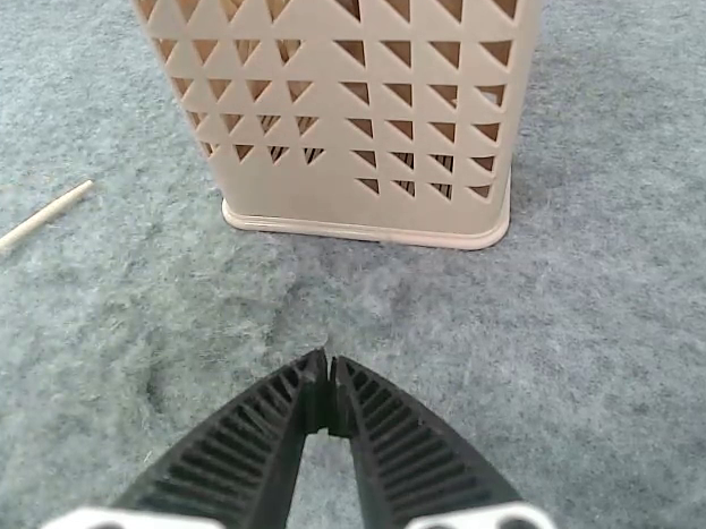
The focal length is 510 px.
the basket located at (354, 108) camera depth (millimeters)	188
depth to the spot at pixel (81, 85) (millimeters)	356
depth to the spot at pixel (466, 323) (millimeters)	209
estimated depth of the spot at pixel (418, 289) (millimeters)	222
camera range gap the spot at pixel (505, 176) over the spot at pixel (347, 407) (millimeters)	95
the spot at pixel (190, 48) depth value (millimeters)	184
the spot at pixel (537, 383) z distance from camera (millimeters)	190
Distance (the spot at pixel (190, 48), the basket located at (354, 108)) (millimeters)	61
